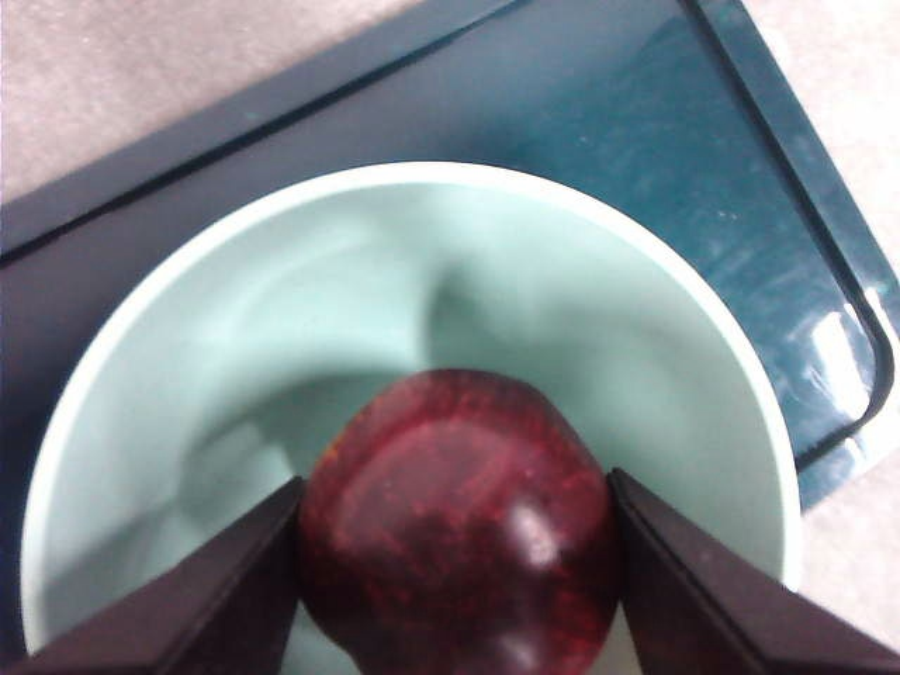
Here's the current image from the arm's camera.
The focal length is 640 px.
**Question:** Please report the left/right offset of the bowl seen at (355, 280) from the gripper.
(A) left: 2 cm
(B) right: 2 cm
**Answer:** A

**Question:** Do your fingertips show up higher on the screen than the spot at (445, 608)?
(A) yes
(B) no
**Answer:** A

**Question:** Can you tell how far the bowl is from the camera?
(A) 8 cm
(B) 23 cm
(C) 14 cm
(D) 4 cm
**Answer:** C

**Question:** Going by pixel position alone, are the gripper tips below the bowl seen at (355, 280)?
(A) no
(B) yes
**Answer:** B

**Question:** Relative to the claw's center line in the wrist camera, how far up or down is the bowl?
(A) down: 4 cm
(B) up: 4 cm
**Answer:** B

